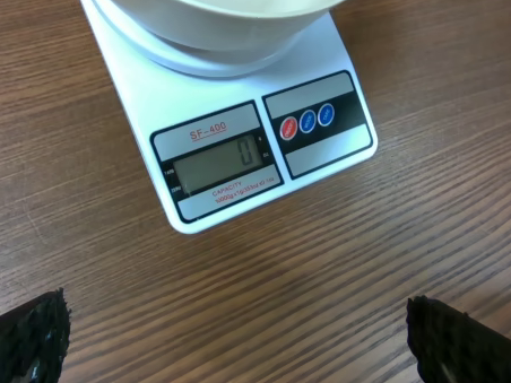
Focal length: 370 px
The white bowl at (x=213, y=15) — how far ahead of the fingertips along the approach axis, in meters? Approx. 0.084m.
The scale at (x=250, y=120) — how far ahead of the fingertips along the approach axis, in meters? Approx. 0.147m.
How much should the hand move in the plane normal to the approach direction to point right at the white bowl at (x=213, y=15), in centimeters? 1.3cm left, then 6.9cm up.
